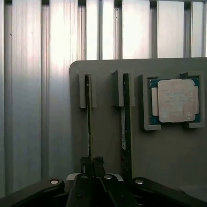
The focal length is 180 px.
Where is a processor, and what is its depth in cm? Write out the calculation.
Pixel: (175, 100)
Endpoints: (151, 101), (198, 100)
Span in pixels = sqrt((198 - 151)^2 + (101 - 100)^2) = 47 px
True span: about 4.9 cm
Depth = focal length * true span / span in pixels = 180 * 4.9 / 47 = 18.8 cm
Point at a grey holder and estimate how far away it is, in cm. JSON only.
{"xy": [107, 140], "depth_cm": 18.9}
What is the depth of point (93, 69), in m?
0.189
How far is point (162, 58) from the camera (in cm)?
19.3
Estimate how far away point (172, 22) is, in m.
0.199
